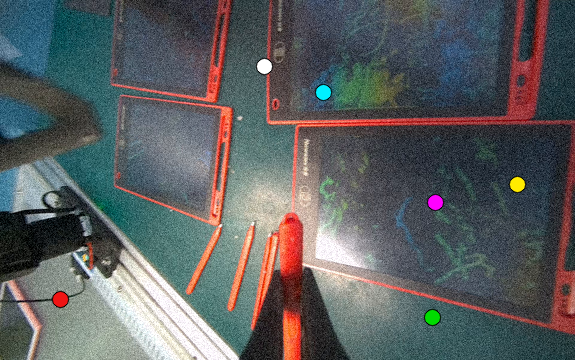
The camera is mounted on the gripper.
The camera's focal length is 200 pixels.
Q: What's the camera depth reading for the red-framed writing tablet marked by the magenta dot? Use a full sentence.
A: The camera is 177 mm from the red-framed writing tablet marked by the magenta dot.
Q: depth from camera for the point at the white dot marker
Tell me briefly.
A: Looks like 234 mm.
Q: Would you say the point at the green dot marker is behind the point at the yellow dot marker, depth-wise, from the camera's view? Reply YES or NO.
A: YES
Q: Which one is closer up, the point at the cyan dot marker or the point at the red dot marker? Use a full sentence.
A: That would be the point at the cyan dot marker.
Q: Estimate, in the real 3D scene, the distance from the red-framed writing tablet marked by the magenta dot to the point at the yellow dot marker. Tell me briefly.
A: Around 55 mm.
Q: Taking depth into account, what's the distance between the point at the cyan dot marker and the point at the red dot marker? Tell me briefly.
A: My estimate is 662 mm.
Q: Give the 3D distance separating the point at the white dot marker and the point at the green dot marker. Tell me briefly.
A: It's about 288 mm.
